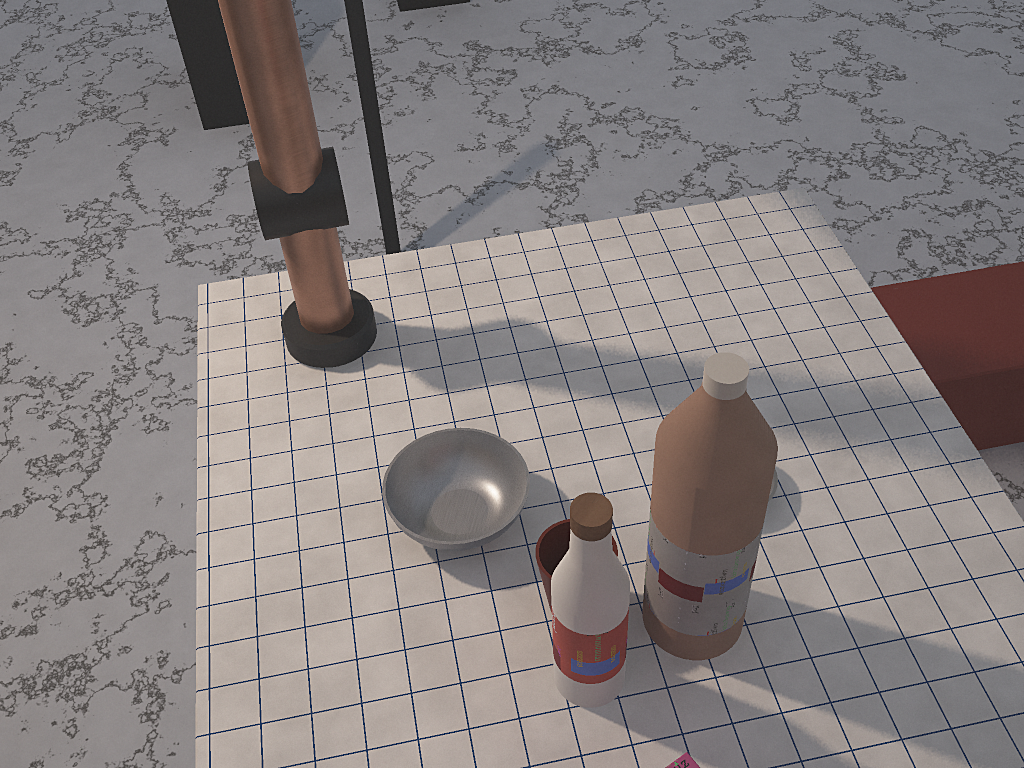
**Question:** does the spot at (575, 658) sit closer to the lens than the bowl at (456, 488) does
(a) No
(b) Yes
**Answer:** (b)

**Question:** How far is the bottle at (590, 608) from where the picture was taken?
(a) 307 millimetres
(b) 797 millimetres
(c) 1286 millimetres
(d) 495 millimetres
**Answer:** (b)

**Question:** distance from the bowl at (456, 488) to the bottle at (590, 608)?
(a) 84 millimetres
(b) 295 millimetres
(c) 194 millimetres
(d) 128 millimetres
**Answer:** (b)

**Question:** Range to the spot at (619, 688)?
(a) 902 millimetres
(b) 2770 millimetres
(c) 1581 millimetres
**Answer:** (a)

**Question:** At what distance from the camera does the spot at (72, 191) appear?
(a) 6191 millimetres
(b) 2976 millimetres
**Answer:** (b)

